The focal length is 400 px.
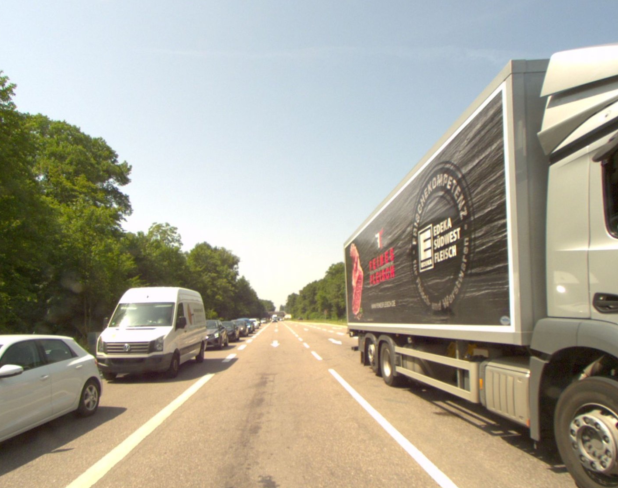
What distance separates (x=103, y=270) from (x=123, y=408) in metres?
25.0

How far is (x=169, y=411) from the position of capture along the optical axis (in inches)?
260

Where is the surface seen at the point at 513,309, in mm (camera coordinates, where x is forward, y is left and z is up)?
(3994, -1965, -649)

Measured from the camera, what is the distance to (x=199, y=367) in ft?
42.9

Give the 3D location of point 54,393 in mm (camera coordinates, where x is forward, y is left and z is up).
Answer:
(4956, 3554, -2029)

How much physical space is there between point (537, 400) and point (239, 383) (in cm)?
721

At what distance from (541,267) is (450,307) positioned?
1452 millimetres

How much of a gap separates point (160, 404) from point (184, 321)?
14.4 feet

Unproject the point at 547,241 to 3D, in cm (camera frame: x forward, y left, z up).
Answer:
(391, -215, -1)

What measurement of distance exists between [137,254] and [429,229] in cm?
4325

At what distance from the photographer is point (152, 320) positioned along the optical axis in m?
11.5

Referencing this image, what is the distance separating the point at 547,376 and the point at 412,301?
2885mm

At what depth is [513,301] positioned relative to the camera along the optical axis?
3985 mm

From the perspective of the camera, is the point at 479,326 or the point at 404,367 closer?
the point at 479,326

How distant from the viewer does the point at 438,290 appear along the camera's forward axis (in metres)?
5.50

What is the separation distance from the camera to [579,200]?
11.5 feet

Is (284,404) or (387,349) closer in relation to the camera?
(284,404)

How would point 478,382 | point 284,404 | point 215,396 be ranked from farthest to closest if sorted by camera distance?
point 215,396 > point 284,404 > point 478,382

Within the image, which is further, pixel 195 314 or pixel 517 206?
pixel 195 314

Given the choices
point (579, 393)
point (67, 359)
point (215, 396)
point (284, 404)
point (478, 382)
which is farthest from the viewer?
point (215, 396)

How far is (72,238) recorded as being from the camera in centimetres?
2718

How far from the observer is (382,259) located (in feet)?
27.3

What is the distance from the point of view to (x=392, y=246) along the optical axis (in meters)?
7.83
